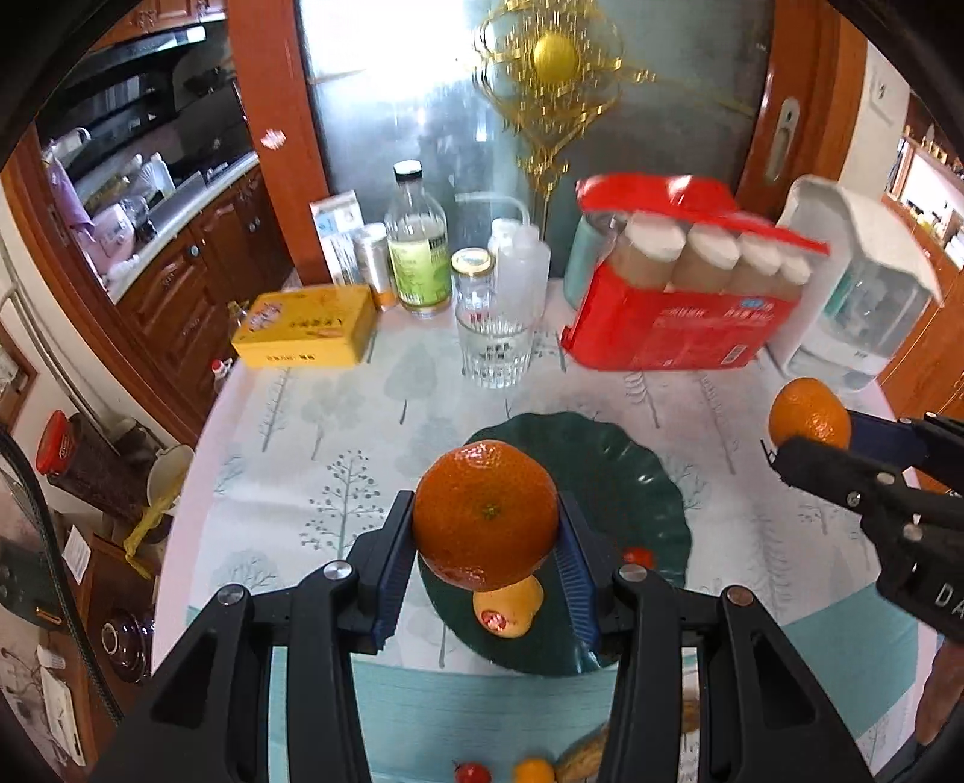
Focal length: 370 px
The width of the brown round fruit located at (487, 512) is 4.2 cm.
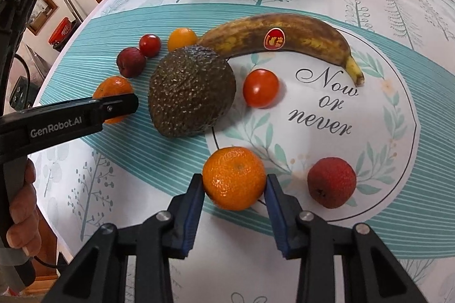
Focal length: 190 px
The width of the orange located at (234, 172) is 3.7 cm.
